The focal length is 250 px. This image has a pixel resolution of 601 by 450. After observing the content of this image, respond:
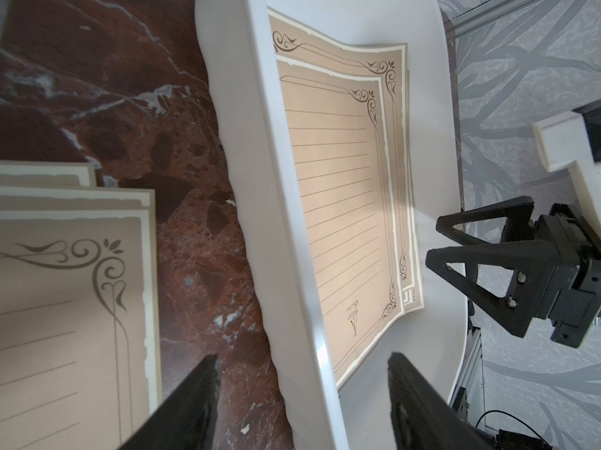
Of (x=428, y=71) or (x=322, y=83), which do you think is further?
(x=428, y=71)

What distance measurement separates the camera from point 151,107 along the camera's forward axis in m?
0.127

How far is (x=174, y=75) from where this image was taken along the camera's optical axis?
0.135 meters

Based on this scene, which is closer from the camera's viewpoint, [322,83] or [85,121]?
[85,121]

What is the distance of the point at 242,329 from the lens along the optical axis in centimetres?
16.3

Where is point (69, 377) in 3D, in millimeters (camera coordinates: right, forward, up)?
(-94, 105, -58)

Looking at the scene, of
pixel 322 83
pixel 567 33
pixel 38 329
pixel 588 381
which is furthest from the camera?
pixel 588 381

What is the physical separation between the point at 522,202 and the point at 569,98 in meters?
0.501

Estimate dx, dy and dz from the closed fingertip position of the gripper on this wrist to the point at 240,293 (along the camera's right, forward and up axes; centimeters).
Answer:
(-3.9, 6.7, 0.9)

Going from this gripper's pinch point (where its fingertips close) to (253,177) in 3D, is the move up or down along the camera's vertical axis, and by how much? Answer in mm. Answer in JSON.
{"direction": "up", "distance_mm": 71}

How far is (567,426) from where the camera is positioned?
603 millimetres

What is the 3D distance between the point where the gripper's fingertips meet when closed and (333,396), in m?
0.031

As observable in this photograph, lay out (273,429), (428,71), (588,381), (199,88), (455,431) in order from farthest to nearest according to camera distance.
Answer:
(588,381), (428,71), (273,429), (199,88), (455,431)

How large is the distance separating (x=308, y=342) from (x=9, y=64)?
0.496 ft

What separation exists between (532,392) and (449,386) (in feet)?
2.131

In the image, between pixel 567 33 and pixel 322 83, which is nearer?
pixel 322 83

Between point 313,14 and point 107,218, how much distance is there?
0.194 m

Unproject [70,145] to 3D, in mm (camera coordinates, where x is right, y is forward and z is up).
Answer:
(-96, 106, 31)

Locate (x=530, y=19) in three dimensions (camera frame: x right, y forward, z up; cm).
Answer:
(48.7, 52.4, 40.8)

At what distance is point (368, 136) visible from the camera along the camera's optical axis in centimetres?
26.6

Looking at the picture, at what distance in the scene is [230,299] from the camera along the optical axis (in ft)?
0.516

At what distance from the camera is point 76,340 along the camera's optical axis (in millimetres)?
106

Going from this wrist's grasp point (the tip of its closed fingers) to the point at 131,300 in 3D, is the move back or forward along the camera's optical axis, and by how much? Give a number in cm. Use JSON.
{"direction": "forward", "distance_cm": 2.2}

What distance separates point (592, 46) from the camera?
473mm

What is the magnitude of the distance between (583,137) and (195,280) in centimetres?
24.7

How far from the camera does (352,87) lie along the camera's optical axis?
24.4 centimetres
